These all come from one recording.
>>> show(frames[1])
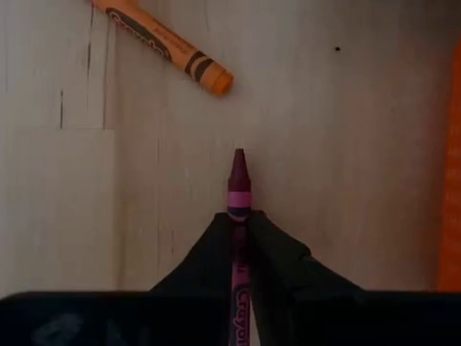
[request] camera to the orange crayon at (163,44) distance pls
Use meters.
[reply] about 0.101 meters
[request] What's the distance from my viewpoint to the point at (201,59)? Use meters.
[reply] about 0.100 meters
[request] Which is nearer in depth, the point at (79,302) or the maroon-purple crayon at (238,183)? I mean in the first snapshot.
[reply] the point at (79,302)
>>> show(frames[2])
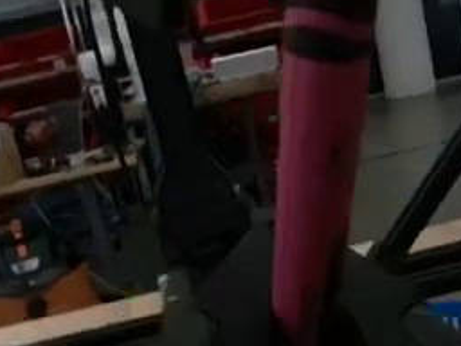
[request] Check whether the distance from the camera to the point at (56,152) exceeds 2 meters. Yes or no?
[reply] yes
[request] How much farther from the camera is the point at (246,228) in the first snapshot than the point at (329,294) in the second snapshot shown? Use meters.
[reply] 0.025 meters
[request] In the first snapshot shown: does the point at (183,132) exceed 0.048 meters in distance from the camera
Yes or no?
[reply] yes
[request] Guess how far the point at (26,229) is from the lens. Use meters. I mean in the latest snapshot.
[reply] about 2.500 meters
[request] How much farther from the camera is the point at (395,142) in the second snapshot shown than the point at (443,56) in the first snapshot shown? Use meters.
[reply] 4.016 meters
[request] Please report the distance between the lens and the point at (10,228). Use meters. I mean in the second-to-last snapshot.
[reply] about 0.111 meters
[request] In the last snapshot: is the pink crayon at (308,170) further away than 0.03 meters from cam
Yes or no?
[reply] yes
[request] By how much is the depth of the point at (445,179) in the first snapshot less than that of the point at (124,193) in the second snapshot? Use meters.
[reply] 3.310 meters
